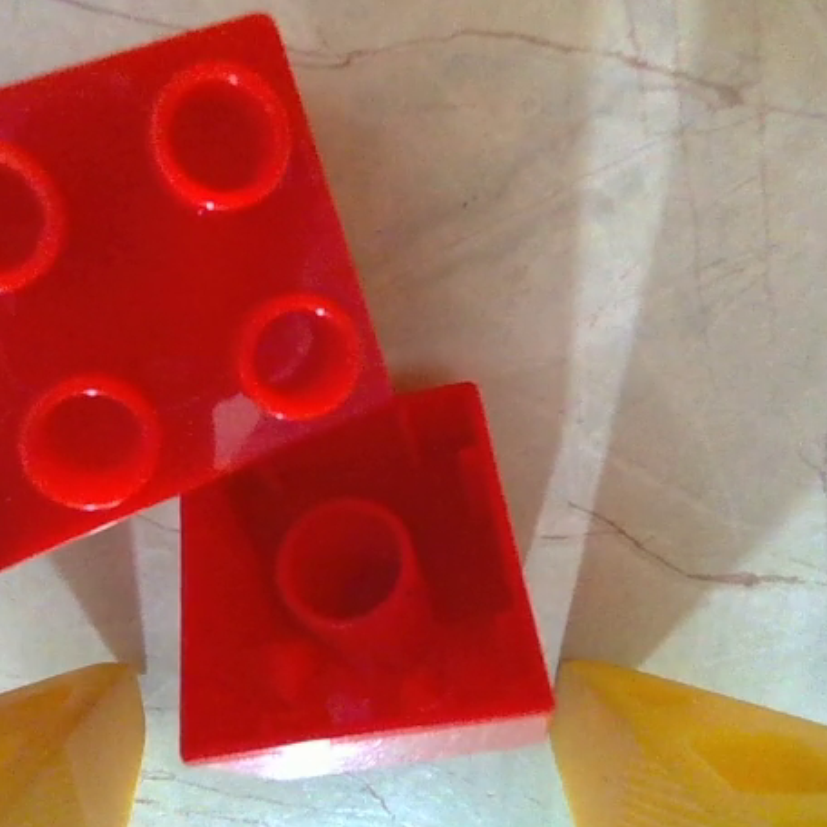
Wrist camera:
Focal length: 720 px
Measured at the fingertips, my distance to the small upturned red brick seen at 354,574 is 35 mm.
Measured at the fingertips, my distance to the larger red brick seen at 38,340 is 64 mm.
